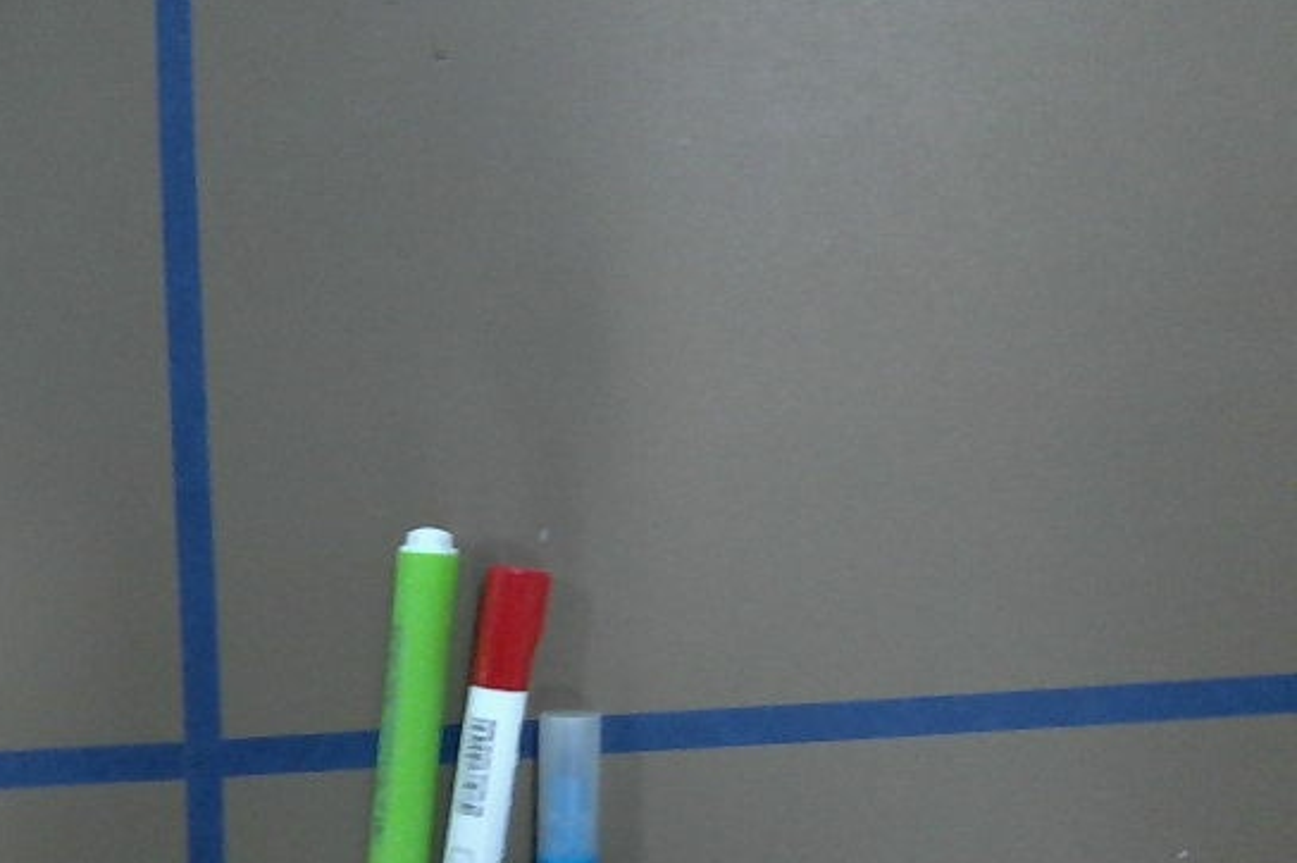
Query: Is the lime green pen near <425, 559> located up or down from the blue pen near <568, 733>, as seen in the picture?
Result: Up.
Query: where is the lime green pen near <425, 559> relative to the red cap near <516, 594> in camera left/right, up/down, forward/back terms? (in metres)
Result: 0.023 m to the left, 0.009 m up and 0.001 m forward.
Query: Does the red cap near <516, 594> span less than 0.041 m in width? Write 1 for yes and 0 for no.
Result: 1
